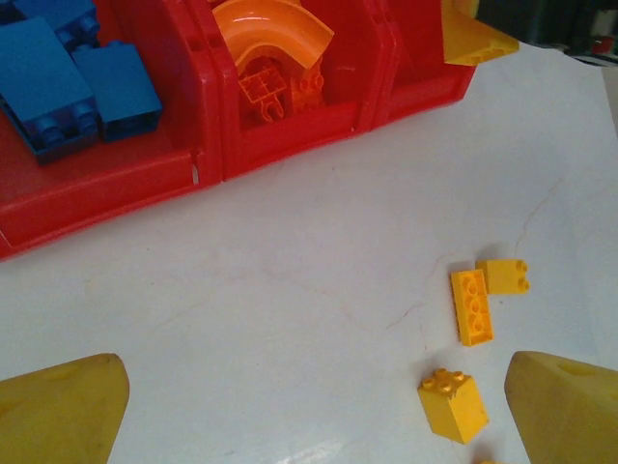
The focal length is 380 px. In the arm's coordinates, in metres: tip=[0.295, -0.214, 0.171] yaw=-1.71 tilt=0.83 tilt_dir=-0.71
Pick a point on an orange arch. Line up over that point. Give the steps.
Orange arch: pixel (277, 29)
Going straight down, the gripper lands at: (184, 341)
Offset right in the picture ≈ 0.033 m
Offset up in the picture ≈ 0.185 m
Picture right, in the arm's axes = (cos(yaw), sin(yaw)) = (cos(-1.71), sin(-1.71)) = (-0.139, -0.990)
Picture up, in the arm's axes = (-sin(yaw), cos(yaw)) = (0.990, -0.139)
Move = offset right · picture right + offset up · picture up = 0.033 · (-0.139, -0.990) + 0.185 · (0.990, -0.139) = (0.179, -0.058) m
Target = tip + move = (0.295, -0.214) + (0.179, -0.058) = (0.474, -0.272) m
Distance to move = √(0.179² + (-0.058)²) = 0.188 m
Already lined up (within 0.02 m)? 0.188 ≥ 0.02, so no
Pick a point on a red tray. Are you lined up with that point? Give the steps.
Red tray: pixel (384, 72)
Going straight down, the gripper lands at: (184, 341)
Offset right in the picture ≈ 0.103 m
Offset up in the picture ≈ 0.170 m
Picture right, in the arm's axes = (cos(yaw), sin(yaw)) = (cos(-1.71), sin(-1.71)) = (-0.139, -0.990)
Picture up, in the arm's axes = (-sin(yaw), cos(yaw)) = (0.990, -0.139)
Move = offset right · picture right + offset up · picture up = 0.103 · (-0.139, -0.990) + 0.170 · (0.990, -0.139) = (0.154, -0.126) m
Target = tip + move = (0.295, -0.214) + (0.154, -0.126) = (0.449, -0.340) m
Distance to move = √(0.154² + (-0.126)²) = 0.199 m
Lined up (within 0.02 m)? 0.199 ≥ 0.02, so no
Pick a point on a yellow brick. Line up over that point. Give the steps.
Yellow brick: pixel (449, 395)
Going straight down, the gripper lands at: (184, 341)
Offset right in the picture ≈ 0.185 m
Offset up in the picture ≈ -0.044 m
Picture right, in the arm's axes = (cos(yaw), sin(yaw)) = (cos(-1.71), sin(-1.71)) = (-0.139, -0.990)
Picture up, in the arm's axes = (-sin(yaw), cos(yaw)) = (0.990, -0.139)
Move = offset right · picture right + offset up · picture up = 0.185 · (-0.139, -0.990) + (-0.044) · (0.990, -0.139) = (-0.069, -0.177) m
Target = tip + move = (0.295, -0.214) + (-0.069, -0.177) = (0.226, -0.391) m
Distance to move = √((-0.069)² + (-0.177)²) = 0.190 m
Already lined up (within 0.02 m)? 0.190 ≥ 0.02, so no
